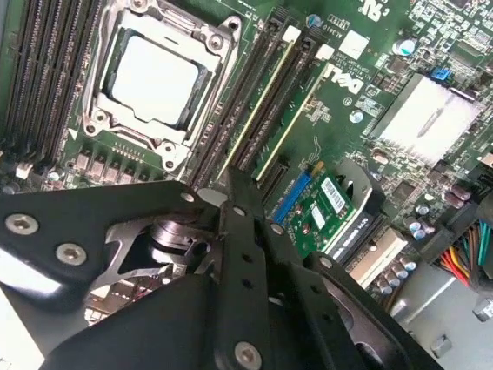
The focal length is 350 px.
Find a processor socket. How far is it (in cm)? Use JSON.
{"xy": [161, 63], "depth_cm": 19.8}
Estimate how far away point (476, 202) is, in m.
0.227
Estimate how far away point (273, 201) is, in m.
0.248
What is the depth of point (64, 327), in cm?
7.2
